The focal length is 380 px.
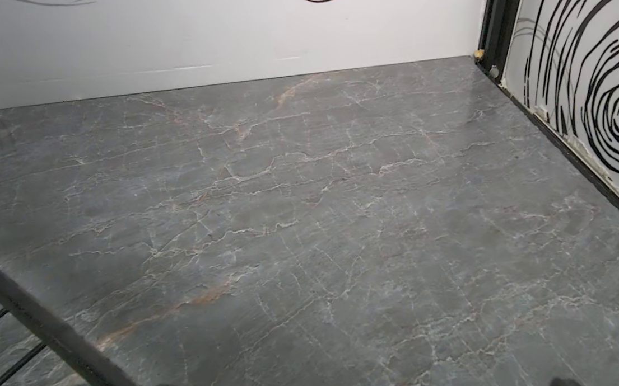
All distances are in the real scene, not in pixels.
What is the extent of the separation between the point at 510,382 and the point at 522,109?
0.261 metres

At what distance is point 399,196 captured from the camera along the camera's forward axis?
10.97 inches

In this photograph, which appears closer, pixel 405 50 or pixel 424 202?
pixel 424 202

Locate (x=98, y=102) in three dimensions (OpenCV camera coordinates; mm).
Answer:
(-219, -90, 438)

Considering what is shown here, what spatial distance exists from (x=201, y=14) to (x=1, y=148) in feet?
0.734

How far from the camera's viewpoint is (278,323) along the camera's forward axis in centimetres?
21.9

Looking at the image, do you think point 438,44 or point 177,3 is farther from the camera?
point 438,44

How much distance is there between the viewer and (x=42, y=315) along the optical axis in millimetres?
245

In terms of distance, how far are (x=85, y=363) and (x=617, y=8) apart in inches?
17.54

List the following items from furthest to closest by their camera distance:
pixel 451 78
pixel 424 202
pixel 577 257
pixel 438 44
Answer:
pixel 438 44 > pixel 451 78 > pixel 424 202 > pixel 577 257

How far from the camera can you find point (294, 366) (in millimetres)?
200

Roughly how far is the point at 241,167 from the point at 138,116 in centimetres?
14.9

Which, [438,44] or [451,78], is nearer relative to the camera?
[451,78]

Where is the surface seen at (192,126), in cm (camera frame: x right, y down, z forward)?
(-10.8, -6.0, 38.1)

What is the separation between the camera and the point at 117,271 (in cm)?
26.1

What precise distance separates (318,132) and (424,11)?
0.744ft

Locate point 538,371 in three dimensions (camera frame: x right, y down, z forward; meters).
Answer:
(0.116, 0.085, 0.177)

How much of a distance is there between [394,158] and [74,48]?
0.380 m

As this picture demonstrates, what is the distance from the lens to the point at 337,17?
0.447 m

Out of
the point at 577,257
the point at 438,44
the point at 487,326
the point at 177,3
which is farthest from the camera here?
the point at 438,44

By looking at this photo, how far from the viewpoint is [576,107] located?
1.125 ft

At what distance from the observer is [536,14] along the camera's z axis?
1.283 ft

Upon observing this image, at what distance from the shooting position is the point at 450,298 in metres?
0.213
